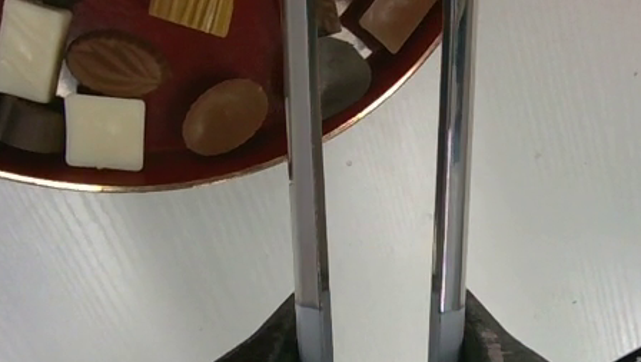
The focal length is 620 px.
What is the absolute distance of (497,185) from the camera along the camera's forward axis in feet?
1.03

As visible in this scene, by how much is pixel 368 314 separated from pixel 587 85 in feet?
0.54

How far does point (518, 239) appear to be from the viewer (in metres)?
0.32

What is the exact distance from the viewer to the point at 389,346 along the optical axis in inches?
12.61

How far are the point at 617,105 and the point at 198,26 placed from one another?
221 millimetres

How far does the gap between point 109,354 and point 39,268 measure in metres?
0.05

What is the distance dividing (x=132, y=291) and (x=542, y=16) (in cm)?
23.1

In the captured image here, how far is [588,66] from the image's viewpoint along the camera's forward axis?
1.015ft

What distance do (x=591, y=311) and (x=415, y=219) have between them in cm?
13.4

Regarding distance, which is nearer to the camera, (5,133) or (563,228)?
(5,133)

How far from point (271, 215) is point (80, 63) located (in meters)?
0.10

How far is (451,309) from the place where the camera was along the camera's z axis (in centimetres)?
11.4

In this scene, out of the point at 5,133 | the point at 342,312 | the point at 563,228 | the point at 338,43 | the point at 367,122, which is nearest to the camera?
the point at 5,133

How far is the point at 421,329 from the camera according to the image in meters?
0.32

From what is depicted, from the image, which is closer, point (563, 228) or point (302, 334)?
point (302, 334)

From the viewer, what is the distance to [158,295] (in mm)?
284

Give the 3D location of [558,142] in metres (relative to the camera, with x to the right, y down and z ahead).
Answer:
(0.126, -0.020, 0.316)

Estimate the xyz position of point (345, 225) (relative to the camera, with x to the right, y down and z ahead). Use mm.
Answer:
(13, 22, 298)

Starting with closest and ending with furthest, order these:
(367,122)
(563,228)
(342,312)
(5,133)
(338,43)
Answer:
1. (5,133)
2. (338,43)
3. (367,122)
4. (342,312)
5. (563,228)

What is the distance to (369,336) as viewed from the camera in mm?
316

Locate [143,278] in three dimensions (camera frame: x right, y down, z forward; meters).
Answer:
(-0.077, 0.043, 0.281)

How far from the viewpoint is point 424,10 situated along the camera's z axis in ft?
0.86
